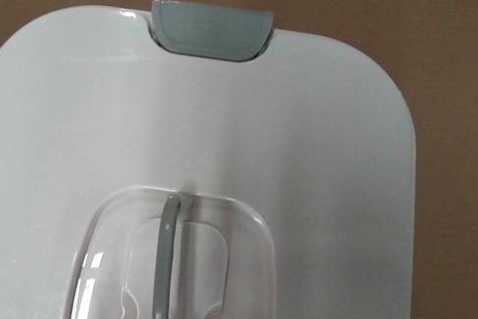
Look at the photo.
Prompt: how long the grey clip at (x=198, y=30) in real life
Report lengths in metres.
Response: 0.060 m end to end.

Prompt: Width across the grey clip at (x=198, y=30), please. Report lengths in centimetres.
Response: Somewhere near 2.5 cm.

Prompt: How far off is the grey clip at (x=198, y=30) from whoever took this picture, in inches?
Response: Roughly 7.8 in from the viewpoint.

